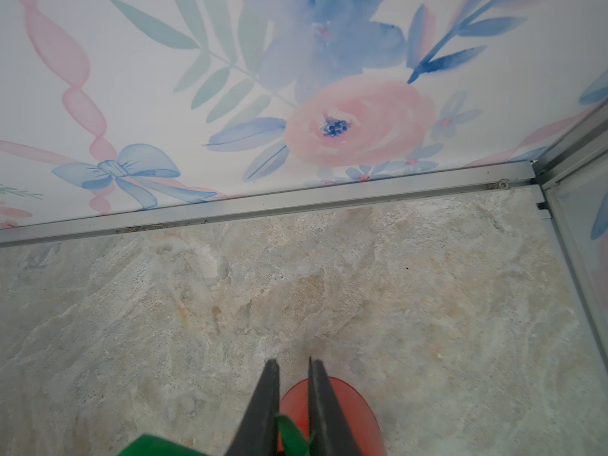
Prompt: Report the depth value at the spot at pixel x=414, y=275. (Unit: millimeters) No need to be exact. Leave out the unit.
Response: 278

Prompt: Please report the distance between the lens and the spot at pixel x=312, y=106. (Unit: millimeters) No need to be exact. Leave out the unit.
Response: 225

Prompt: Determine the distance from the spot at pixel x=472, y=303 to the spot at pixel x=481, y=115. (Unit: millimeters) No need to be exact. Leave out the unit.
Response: 172

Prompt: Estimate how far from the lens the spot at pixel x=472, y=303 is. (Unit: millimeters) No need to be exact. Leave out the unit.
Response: 262

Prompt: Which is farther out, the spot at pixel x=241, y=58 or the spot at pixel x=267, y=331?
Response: spot at pixel x=267, y=331

